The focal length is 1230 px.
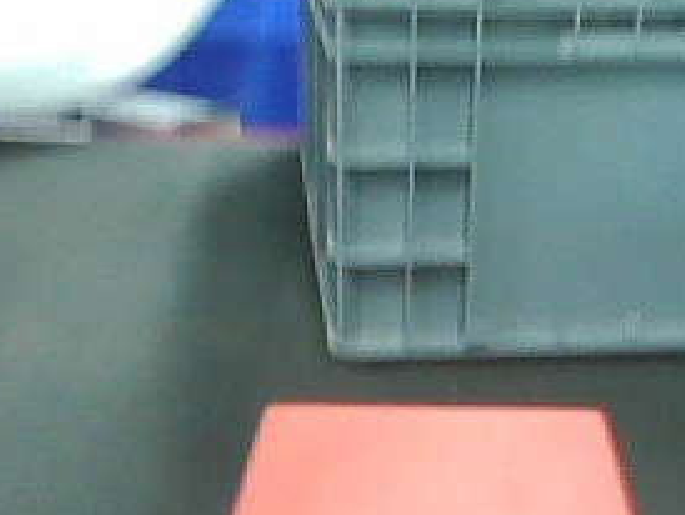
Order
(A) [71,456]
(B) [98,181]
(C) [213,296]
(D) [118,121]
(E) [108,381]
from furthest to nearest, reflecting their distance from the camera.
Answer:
(D) [118,121] → (B) [98,181] → (C) [213,296] → (E) [108,381] → (A) [71,456]

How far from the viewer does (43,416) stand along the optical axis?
720mm

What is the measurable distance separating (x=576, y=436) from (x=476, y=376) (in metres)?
0.665

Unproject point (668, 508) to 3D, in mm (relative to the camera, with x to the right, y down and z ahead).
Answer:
(165, 128, 617)

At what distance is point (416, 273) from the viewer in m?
0.773

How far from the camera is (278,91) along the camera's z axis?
1667mm

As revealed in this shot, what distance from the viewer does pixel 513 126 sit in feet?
2.452

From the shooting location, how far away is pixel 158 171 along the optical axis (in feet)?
4.044

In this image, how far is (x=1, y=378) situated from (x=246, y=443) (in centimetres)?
17.5

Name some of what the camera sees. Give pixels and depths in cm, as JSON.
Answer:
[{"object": "grey plastic crate", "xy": [628, 46], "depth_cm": 73.1}]

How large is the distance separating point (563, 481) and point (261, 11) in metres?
1.583

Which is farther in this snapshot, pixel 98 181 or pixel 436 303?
pixel 98 181

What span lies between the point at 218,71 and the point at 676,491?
1147 mm

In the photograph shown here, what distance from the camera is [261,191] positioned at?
1.164 metres

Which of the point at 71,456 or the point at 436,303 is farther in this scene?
the point at 436,303

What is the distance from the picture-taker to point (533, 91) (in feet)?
2.433

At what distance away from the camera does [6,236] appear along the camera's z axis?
1036mm

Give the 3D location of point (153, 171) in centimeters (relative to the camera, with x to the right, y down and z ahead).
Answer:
(-18.4, -8.4, 123.3)
